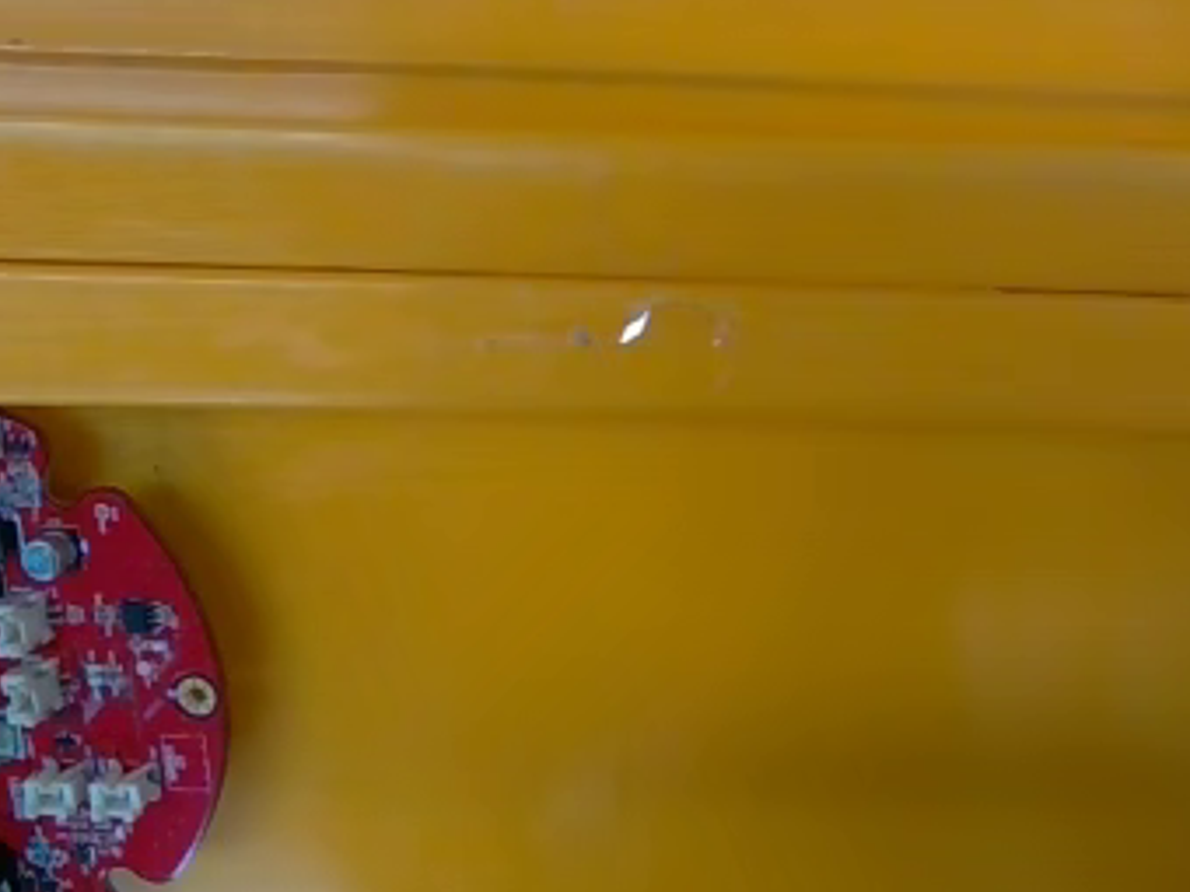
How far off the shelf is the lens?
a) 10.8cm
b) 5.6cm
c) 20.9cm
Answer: c)
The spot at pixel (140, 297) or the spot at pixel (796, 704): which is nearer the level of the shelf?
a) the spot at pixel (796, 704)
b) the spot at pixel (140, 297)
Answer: a)
